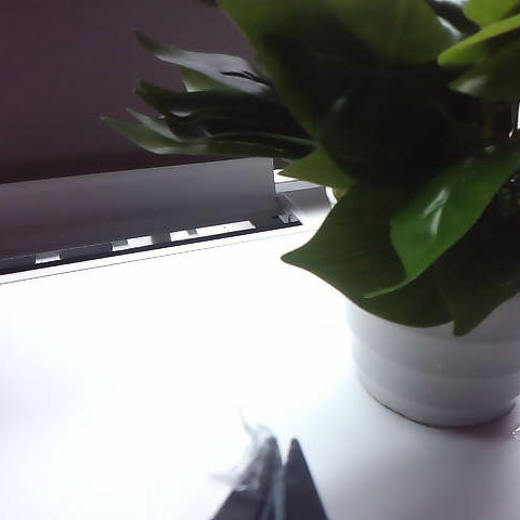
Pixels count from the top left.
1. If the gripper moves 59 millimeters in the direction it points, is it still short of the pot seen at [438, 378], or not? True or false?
True
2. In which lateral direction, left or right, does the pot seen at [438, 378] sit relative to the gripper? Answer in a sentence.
The pot seen at [438, 378] lies to the gripper's right.
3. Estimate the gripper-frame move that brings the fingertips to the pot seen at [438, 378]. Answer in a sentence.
The TCP reaches the pot seen at [438, 378] after a tool-frame translation of 70 millimeters to the right, 112 millimeters down and 146 millimeters forward.
